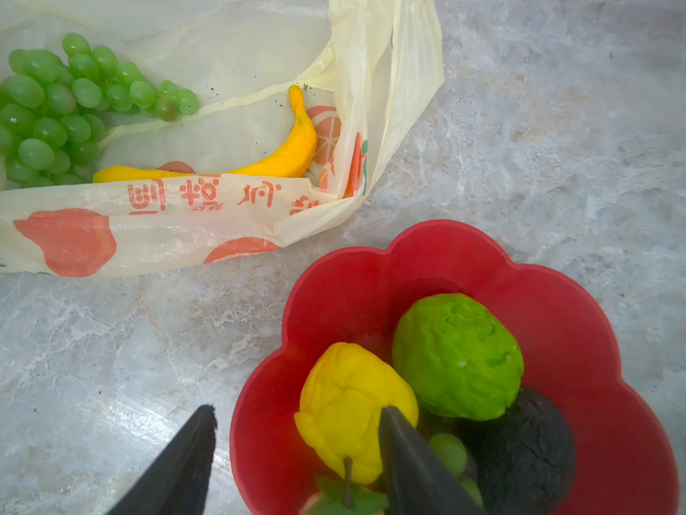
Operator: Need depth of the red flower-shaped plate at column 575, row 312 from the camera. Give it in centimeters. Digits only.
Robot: 21.6
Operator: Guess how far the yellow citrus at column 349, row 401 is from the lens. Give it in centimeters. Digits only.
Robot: 15.8
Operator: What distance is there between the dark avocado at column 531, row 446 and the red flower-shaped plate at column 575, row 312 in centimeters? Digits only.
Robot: 8.7
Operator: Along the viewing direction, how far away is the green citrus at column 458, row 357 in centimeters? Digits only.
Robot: 17.1
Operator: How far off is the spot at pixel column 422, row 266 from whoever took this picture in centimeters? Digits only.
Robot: 22.0
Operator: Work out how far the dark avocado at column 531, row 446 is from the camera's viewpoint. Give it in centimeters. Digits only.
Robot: 18.5
